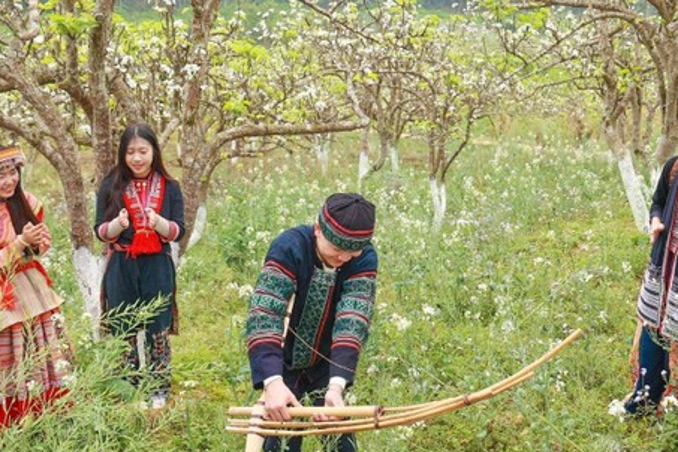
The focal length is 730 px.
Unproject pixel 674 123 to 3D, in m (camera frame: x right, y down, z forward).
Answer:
(3.40, -1.04, 7.09)

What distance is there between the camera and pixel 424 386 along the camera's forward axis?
215 inches

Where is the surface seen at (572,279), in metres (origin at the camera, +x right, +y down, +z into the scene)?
(2.48, 0.57, 7.57)

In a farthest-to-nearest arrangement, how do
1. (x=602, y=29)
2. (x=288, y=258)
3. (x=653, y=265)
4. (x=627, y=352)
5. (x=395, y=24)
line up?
(x=395, y=24) → (x=602, y=29) → (x=627, y=352) → (x=653, y=265) → (x=288, y=258)

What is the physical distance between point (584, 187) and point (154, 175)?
9.88 metres

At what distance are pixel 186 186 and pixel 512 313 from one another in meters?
3.16

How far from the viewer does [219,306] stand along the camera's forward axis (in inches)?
335

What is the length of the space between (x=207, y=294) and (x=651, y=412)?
548cm

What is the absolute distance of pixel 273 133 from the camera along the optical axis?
6112 millimetres

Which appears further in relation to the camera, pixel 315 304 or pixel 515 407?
pixel 515 407

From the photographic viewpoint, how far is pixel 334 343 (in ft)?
12.0

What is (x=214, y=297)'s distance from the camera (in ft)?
29.2

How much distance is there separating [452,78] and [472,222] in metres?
2.33

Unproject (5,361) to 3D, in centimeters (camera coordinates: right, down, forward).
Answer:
(-218, 89, 507)

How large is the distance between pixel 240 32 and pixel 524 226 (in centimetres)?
510

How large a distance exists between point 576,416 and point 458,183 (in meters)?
10.8

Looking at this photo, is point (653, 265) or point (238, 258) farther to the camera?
point (238, 258)

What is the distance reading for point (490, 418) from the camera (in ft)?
16.7

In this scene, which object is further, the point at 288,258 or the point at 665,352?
the point at 665,352

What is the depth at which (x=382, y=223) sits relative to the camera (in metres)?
10.5

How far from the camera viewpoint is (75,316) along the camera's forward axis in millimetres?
6876

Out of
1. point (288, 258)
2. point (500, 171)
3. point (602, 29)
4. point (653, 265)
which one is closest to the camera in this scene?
point (288, 258)

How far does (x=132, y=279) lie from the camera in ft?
17.7
